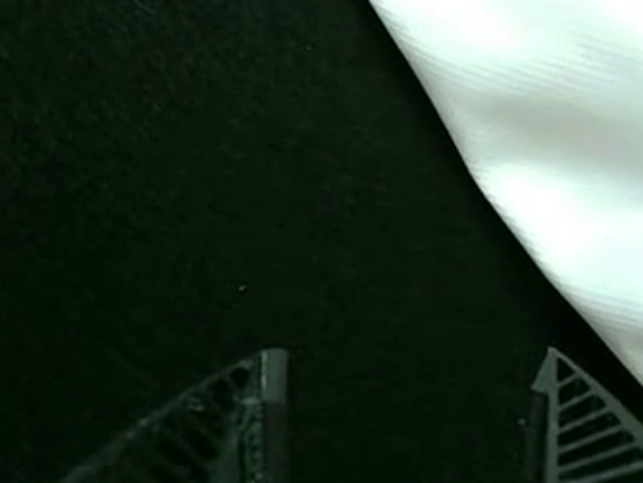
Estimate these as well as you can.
[INFO] the surface at [343, 45] depth value: 8.1 in
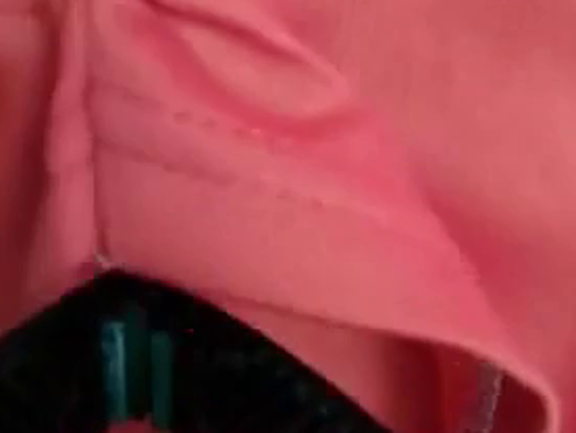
[INFO] the surface at [152, 115] depth value: 5.1 in
